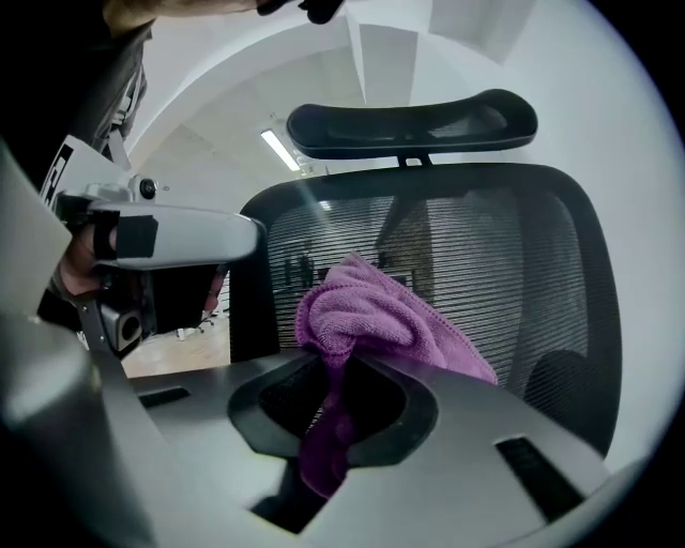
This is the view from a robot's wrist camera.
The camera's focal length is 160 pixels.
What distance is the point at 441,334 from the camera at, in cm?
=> 10 cm.
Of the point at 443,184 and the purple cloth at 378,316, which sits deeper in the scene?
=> The point at 443,184.
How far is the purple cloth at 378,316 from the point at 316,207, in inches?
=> 6 in.
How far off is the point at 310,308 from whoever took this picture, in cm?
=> 10 cm.
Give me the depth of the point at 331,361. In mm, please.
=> 86 mm.
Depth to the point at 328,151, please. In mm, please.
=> 166 mm.
